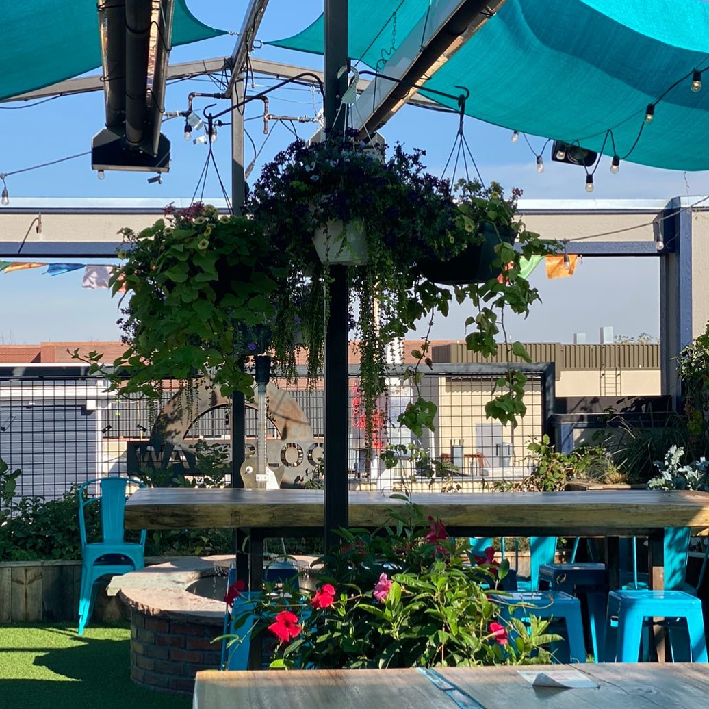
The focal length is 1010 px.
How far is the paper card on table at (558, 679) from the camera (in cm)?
181.5
